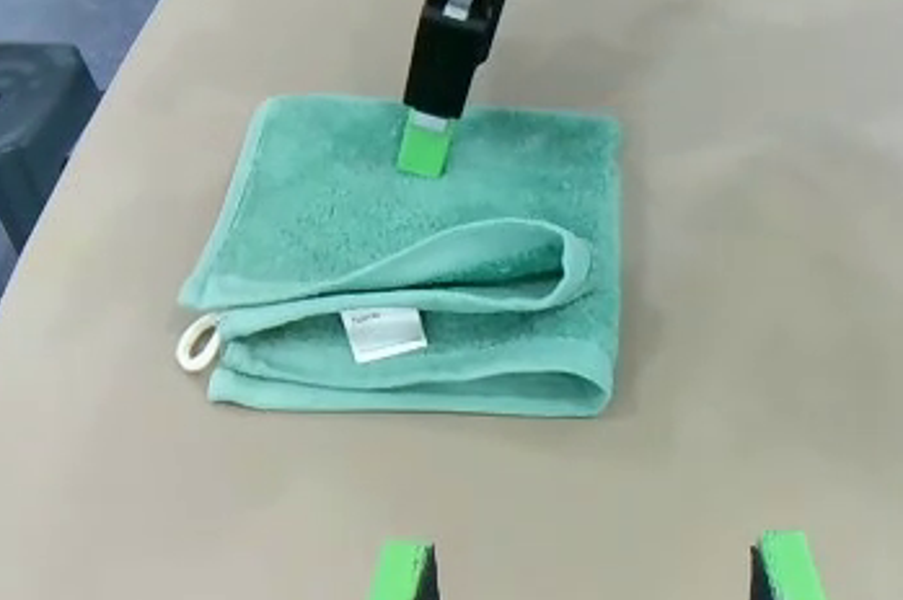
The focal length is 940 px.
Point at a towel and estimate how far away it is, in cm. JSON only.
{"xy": [503, 252], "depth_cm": 39.5}
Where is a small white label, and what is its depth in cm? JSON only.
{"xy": [381, 332], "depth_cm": 39.9}
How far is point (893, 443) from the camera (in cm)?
39.8
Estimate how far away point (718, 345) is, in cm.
42.1
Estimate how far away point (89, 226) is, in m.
0.427
